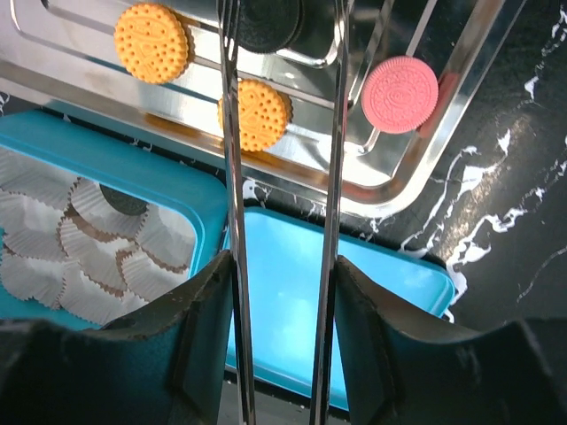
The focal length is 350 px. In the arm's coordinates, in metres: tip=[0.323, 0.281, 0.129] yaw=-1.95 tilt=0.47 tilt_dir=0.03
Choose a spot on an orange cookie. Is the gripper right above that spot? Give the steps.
Orange cookie: at (151, 37)
Going straight down, the gripper lands at: (315, 176)
Gap right in the image ≈ -0.105 m
Gap up in the image ≈ 0.091 m
Image right, in the arm's axes = (cos(yaw), sin(yaw)) = (cos(-1.95), sin(-1.95)) = (-0.370, -0.929)
Image up, in the arm's axes = (-sin(yaw), cos(yaw)) = (0.929, -0.370)
Move = gap right × image right + gap up × image up = -0.105 × (-0.370, -0.929) + 0.091 × (0.929, -0.370) = (0.123, 0.064) m
Target = tip + move = (0.323, 0.281) + (0.123, 0.064) = (0.446, 0.345) m
Length of the move = √(0.123² + 0.064²) = 0.139 m
Lined up (within 0.02 m)? 0.139 ≥ 0.02, so no
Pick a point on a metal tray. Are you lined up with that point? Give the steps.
Metal tray: at (59, 64)
Going straight down, the gripper lands at: (315, 176)
Gap right in the image ≈ -0.187 m
Gap up in the image ≈ 0.076 m
Image right, in the arm's axes = (cos(yaw), sin(yaw)) = (cos(-1.95), sin(-1.95)) = (-0.370, -0.929)
Image up, in the arm's axes = (-sin(yaw), cos(yaw)) = (0.929, -0.370)
Move = gap right × image right + gap up × image up = -0.187 × (-0.370, -0.929) + 0.076 × (0.929, -0.370) = (0.140, 0.146) m
Target = tip + move = (0.323, 0.281) + (0.140, 0.146) = (0.463, 0.427) m
Length of the move = √(0.140² + 0.146²) = 0.202 m
Lined up (within 0.02 m)? 0.202 ≥ 0.02, so no
